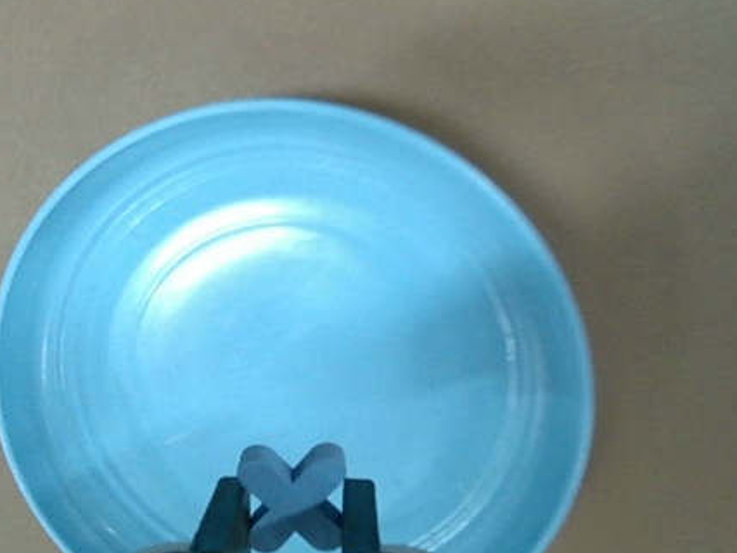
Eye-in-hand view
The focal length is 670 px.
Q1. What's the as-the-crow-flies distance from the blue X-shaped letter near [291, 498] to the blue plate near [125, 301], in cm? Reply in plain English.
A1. approx 11.6 centimetres

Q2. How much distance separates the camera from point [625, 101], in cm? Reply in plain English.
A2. About 21.4 centimetres from the camera.

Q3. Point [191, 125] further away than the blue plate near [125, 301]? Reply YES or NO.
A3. NO

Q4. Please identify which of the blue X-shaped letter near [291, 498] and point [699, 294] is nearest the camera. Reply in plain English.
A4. I'd say the blue X-shaped letter near [291, 498].

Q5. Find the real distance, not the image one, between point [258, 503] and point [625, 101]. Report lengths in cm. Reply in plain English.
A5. About 16.2 centimetres.

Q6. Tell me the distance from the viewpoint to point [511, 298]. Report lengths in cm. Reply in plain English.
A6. 21.7 centimetres.

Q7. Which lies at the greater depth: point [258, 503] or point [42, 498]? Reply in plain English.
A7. Point [42, 498] lies farther out.

